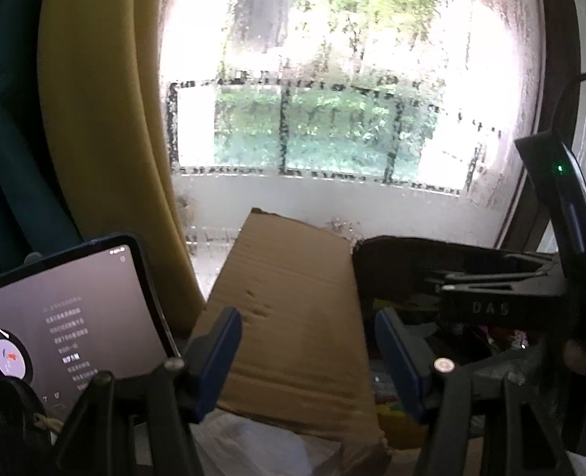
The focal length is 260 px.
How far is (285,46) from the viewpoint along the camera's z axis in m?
0.248

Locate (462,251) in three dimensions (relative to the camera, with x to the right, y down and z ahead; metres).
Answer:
(0.144, 0.010, 0.191)

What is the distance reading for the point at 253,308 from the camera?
0.161 metres

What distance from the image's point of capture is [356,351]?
0.515ft

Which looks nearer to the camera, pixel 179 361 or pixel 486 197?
pixel 179 361

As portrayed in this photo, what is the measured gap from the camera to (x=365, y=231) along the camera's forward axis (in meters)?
0.387

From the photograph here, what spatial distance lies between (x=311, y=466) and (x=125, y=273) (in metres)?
0.240

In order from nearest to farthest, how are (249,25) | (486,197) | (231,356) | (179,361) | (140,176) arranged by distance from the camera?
(179,361) → (231,356) → (140,176) → (249,25) → (486,197)

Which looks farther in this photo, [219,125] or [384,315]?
[219,125]

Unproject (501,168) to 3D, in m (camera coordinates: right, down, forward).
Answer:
(0.338, -0.119, 0.319)

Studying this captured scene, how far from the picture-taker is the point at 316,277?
8.29 inches

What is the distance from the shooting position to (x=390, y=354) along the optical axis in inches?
3.62

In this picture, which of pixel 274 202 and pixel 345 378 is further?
pixel 274 202

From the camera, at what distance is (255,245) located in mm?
219

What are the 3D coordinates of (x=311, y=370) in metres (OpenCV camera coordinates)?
(0.010, 0.075, 0.135)

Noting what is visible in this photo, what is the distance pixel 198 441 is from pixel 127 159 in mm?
250

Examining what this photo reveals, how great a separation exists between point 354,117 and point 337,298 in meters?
0.224

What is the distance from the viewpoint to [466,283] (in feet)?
0.435

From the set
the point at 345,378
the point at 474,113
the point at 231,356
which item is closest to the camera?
the point at 231,356

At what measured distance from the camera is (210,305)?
6.01 inches

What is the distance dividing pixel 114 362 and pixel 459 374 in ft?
0.821

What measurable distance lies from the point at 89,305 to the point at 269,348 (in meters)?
0.161

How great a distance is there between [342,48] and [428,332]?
328 mm
